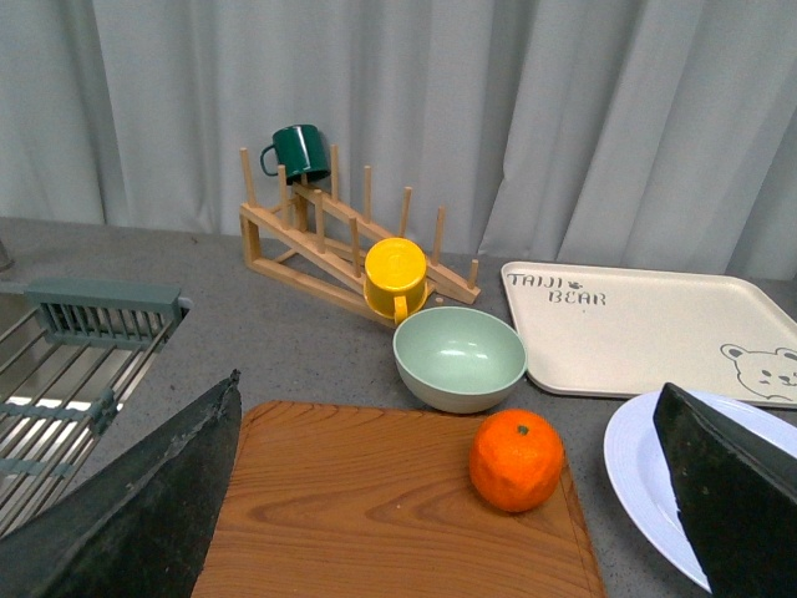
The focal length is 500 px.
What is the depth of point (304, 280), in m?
0.682
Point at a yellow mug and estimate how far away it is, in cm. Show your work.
Location: (396, 277)
Endpoints: (396, 237), (396, 324)
Size in pixels = 324 - 237 = 87 px
Real size ≈ 9.6 cm
Distance from the camera = focal length · real size / size in pixels = 500 · 9.6 / 87 = 55.2 cm
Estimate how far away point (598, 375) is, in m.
0.566
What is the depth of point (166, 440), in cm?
7.8
